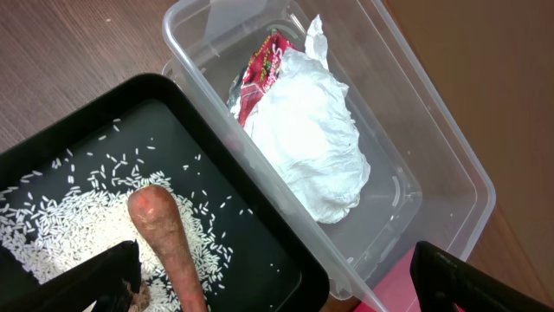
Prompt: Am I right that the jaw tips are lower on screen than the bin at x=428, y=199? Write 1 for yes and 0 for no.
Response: 1.

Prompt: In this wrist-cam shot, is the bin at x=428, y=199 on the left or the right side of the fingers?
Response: Right.

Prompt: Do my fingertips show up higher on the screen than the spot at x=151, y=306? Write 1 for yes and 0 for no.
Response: 1.

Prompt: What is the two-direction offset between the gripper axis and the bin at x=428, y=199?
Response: Right 19.6 cm, down 13.7 cm.

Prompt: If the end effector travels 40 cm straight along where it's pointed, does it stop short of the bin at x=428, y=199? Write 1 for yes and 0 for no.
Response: 0

